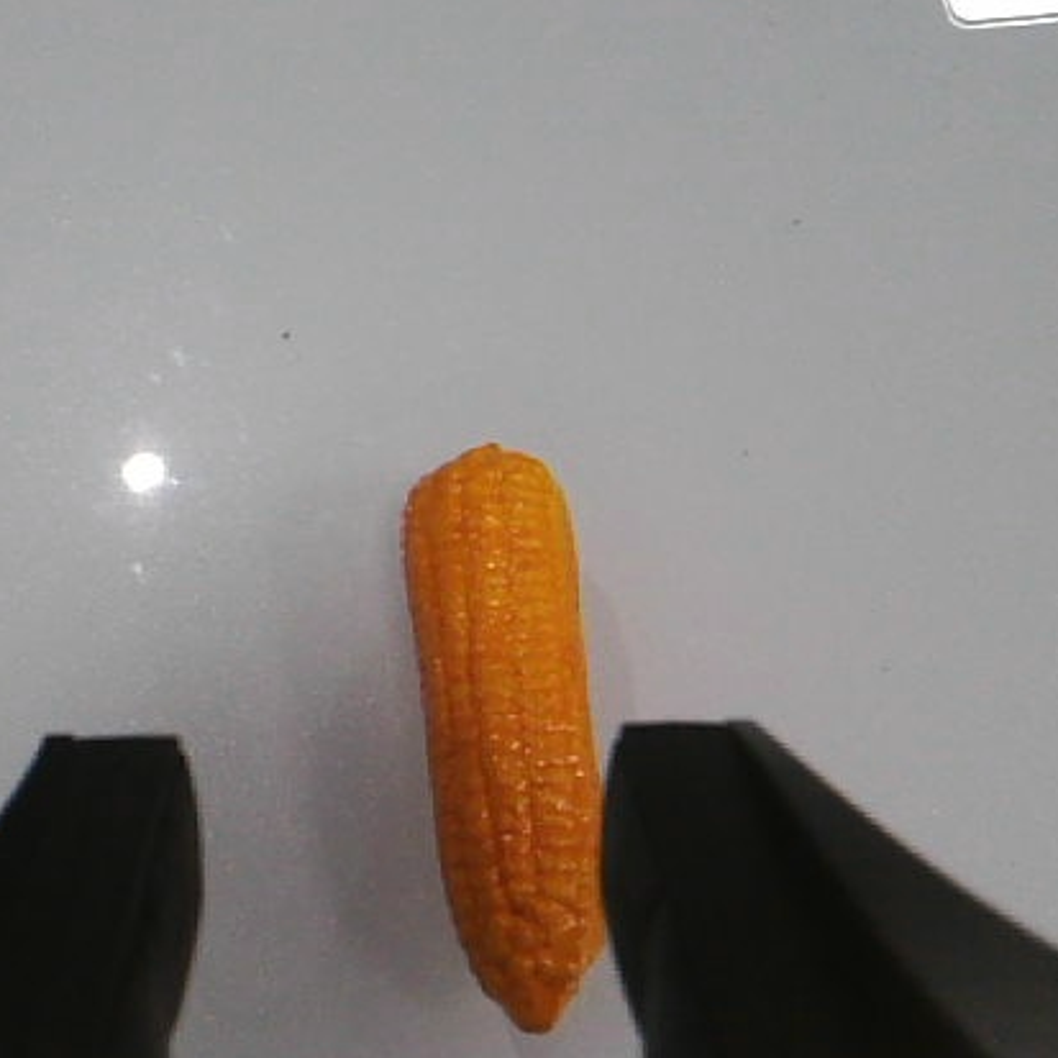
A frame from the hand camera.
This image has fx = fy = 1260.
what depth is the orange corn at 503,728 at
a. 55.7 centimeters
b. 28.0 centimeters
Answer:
b
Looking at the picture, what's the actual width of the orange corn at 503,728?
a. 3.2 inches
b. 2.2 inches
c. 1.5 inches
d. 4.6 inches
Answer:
c
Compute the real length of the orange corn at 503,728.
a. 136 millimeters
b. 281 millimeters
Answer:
a
